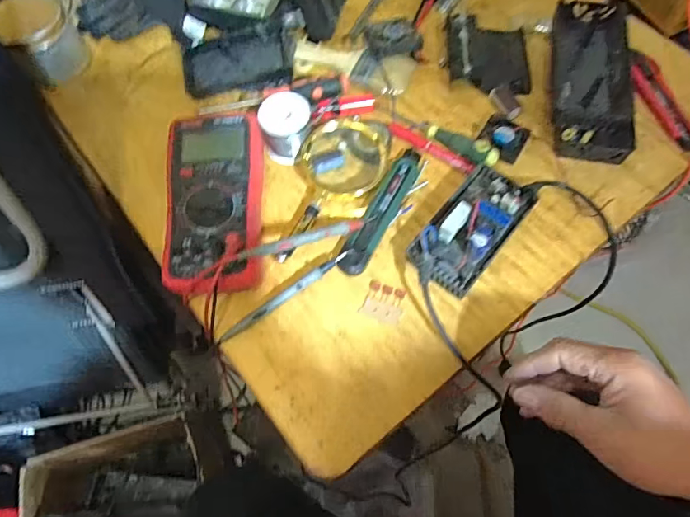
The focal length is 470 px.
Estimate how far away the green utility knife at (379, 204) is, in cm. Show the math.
Edges: (416, 152), (343, 273)
Real span parallel to the image plane: about 14.7 cm
Span in pixels = sqrt((416 - 343)^2 + (273 - 152)^2) = 141 px
Distance = focal length * real span / span in pixels = 470 * 14.7 / 141 = 49.0 cm
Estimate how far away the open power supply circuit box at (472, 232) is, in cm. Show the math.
Edges: (508, 178), (429, 280)
Real span parallel to the image plane: about 12.5 cm
Span in pixels = sqrt((508 - 429)^2 + (280 - 178)^2) = 129 px
Distance = focal length * real span / span in pixels = 470 * 12.5 / 129 = 45.5 cm
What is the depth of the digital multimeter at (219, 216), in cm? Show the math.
Edges: (210, 114), (206, 293)
Real span parallel to the image plane: about 17.6 cm
Span in pixels = sqrt((210 - 206)^2 + (293 - 114)^2) = 179 px
Distance = focal length * real span / span in pixels = 470 * 17.6 / 179 = 46.2 cm
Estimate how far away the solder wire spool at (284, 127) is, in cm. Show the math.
Edges: (285, 89), (285, 165)
Real span parallel to the image plane: about 8.2 cm
Span in pixels = 165 - 89 = 76 px
Distance = focal length * real span / span in pixels = 470 * 8.2 / 76 = 50.7 cm
